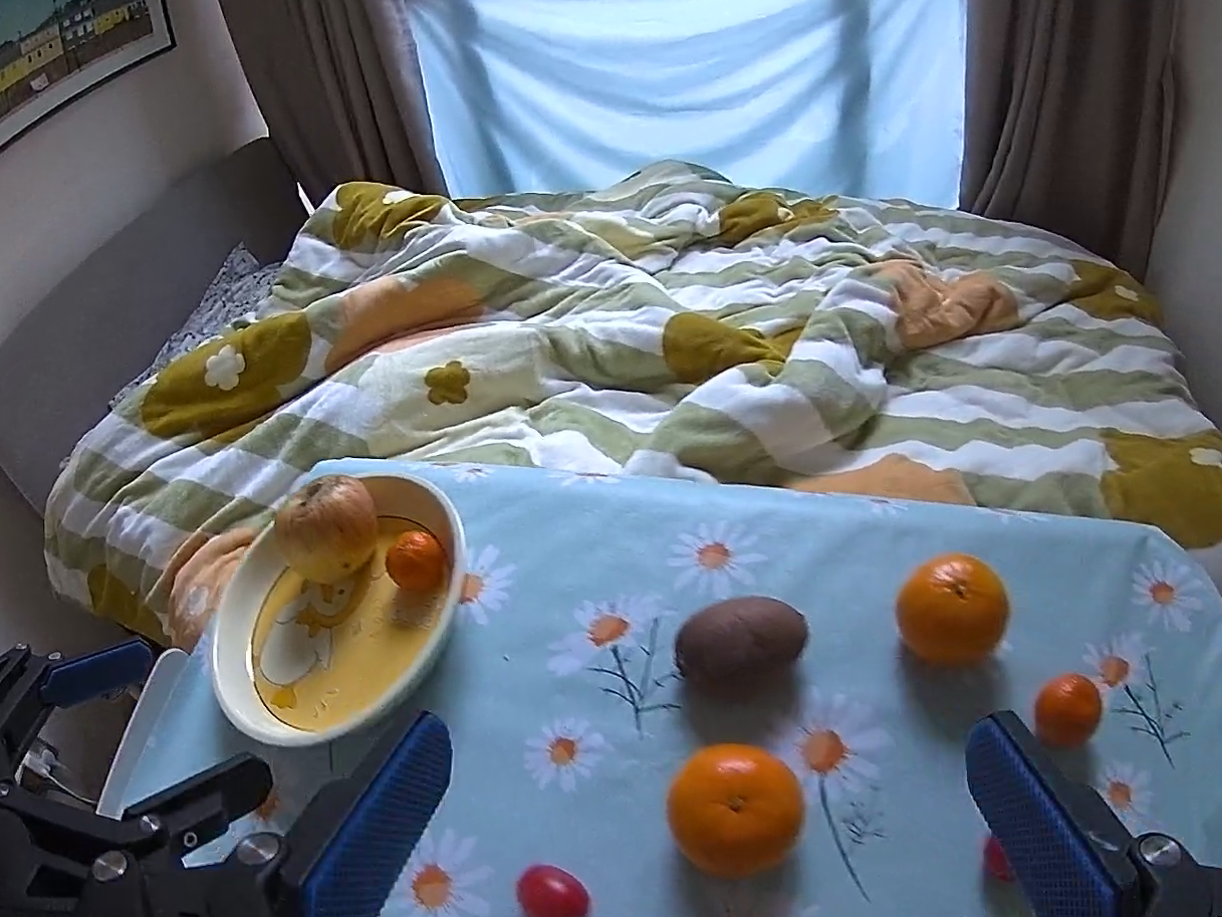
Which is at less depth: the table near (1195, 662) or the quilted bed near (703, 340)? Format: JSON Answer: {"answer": "table"}
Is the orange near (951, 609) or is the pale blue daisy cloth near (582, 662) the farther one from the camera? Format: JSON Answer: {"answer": "pale blue daisy cloth"}
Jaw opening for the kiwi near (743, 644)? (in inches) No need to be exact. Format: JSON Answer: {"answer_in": 2}
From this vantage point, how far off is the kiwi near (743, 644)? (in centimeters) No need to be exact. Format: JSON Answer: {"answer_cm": 29}
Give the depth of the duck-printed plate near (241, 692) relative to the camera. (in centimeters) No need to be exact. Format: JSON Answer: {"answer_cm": 30}
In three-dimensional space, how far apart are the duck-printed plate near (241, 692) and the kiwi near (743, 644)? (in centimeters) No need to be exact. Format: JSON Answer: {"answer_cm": 32}
